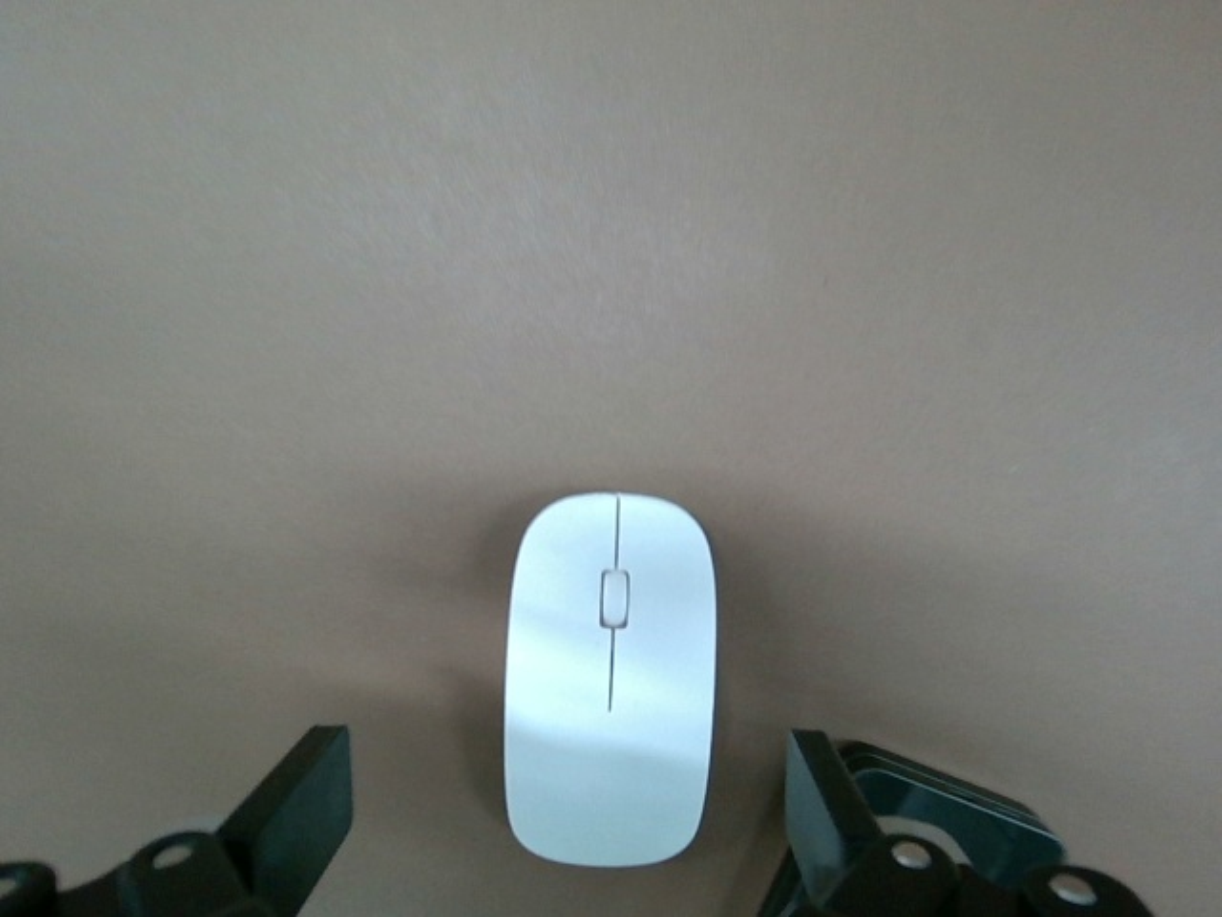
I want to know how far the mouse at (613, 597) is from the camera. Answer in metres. approximately 0.205 m
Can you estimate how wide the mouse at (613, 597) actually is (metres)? approximately 0.058 m
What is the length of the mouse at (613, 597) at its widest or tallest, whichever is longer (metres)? approximately 0.110 m
